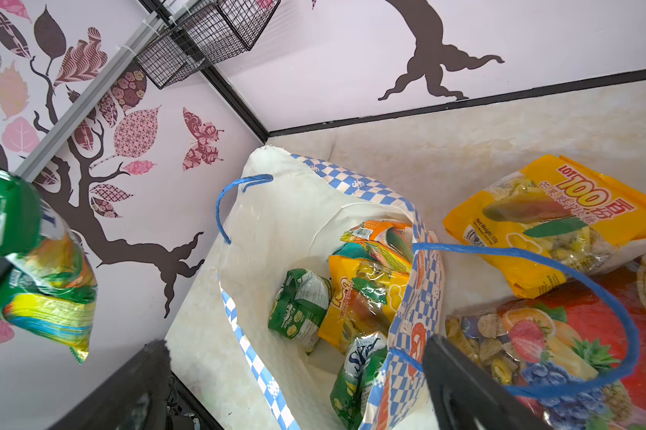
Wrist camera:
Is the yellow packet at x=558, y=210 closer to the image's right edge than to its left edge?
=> yes
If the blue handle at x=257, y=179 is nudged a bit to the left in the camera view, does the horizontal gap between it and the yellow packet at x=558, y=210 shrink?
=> no
